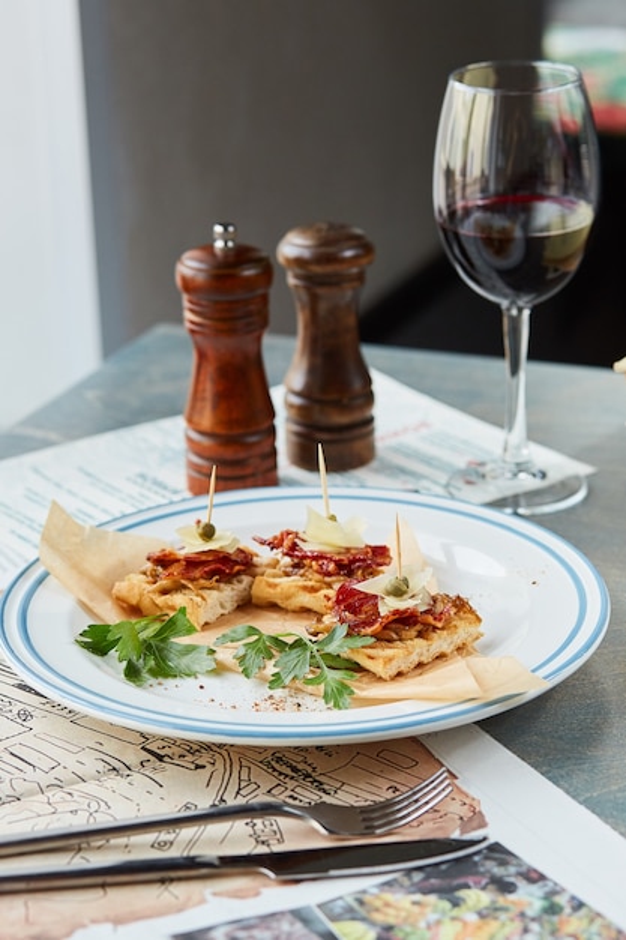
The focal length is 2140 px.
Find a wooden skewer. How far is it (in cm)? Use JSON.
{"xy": [323, 479], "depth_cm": 96.9}
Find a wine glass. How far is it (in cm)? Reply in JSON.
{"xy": [515, 233], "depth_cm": 107.3}
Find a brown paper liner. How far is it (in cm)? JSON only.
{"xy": [129, 553], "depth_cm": 97.9}
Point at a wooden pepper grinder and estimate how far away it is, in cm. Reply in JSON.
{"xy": [227, 364], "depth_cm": 111.1}
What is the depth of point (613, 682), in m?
0.908
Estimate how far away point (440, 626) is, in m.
0.885
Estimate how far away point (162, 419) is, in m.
1.255
